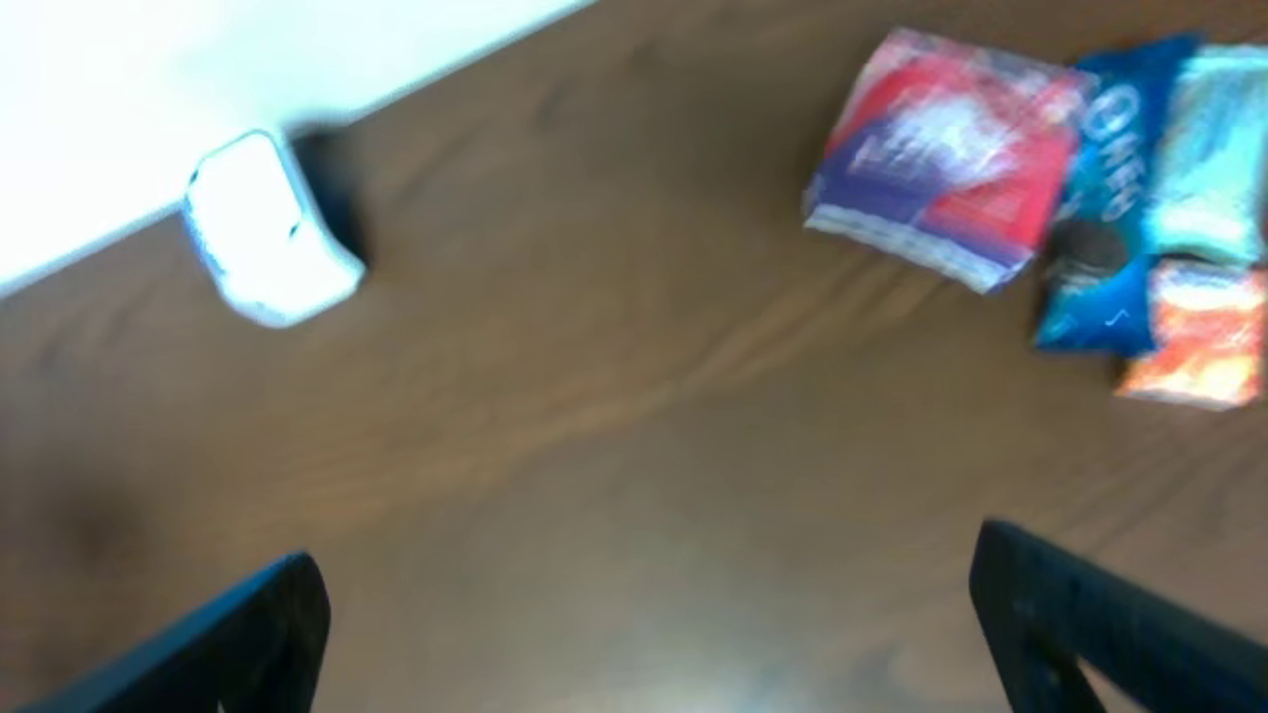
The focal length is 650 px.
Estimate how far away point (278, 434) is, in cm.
51.5
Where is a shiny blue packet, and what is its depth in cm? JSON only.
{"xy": [1098, 238], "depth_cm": 37.3}
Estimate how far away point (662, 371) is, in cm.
44.9
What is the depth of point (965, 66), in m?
0.392
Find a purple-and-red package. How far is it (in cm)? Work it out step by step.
Pixel: (953, 141)
Edge pixels: (845, 112), (1056, 191)
Span in the image = √((1056 − 845)² + (191 − 112)²) = 225 px
Actual span ≈ 12.9 cm
Distance from the camera = focal length × actual span ÷ span in the image = 650 × 12.9 ÷ 225 = 37.3 cm
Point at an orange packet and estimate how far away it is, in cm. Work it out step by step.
Pixel: (1203, 373)
Edge pixels: (1187, 402), (1207, 263)
Span in the image = √((1207 − 1187)² + (402 − 263)²) = 140 px
Actual span ≈ 7.9 cm
Distance from the camera = focal length × actual span ÷ span in the image = 650 × 7.9 ÷ 140 = 36.7 cm
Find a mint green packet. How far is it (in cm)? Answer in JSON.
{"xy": [1209, 189], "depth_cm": 36.7}
